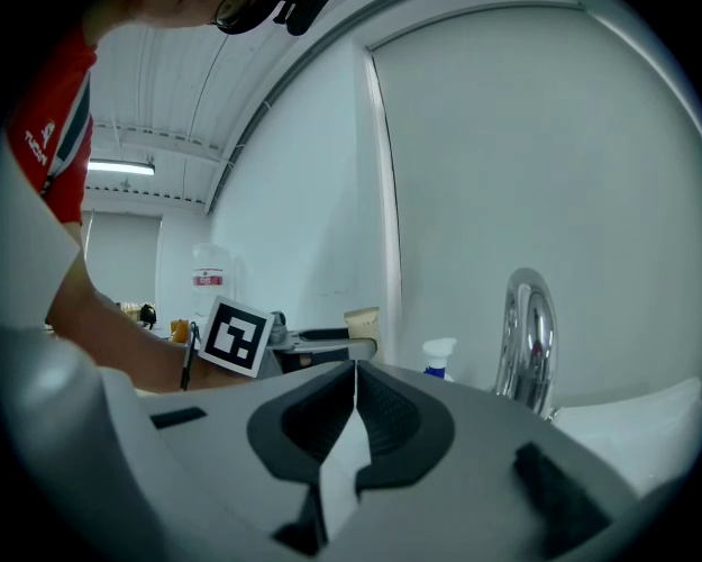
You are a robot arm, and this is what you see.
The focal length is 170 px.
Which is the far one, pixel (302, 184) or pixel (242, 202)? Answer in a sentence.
That would be pixel (242, 202).

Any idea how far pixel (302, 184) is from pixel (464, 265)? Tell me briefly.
~58.9 cm

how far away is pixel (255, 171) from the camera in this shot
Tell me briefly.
About 97.9 cm from the camera.

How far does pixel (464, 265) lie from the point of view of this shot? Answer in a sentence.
I'd estimate 37.2 cm.

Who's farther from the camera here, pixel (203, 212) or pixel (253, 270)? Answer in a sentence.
Pixel (203, 212) is the more distant one.

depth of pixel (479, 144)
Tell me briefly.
Approximately 31.8 cm.

